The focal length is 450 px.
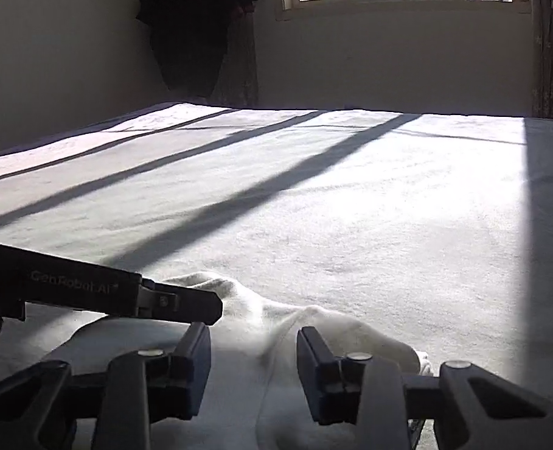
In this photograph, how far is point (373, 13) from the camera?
7.124 ft

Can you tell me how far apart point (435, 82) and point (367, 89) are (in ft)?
1.220

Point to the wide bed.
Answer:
(306,210)

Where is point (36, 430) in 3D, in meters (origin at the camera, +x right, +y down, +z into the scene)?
(-0.038, 0.033, 0.059)

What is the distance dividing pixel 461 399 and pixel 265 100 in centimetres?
264.7

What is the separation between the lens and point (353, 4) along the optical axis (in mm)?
2204

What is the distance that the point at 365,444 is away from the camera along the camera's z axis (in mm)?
62

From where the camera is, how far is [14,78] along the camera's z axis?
168.5cm

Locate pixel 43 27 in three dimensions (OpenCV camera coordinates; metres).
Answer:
(-1.068, -0.921, 1.746)

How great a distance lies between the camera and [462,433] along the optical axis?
0.214 feet

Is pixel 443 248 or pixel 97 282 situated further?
pixel 443 248

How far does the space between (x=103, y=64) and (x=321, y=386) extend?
232.2cm

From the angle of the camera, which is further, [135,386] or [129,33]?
[129,33]

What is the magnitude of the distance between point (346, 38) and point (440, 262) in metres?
2.212

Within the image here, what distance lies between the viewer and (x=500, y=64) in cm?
192.5

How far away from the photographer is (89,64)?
6.564 feet

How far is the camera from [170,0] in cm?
214.6

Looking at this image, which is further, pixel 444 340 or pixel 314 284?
pixel 314 284
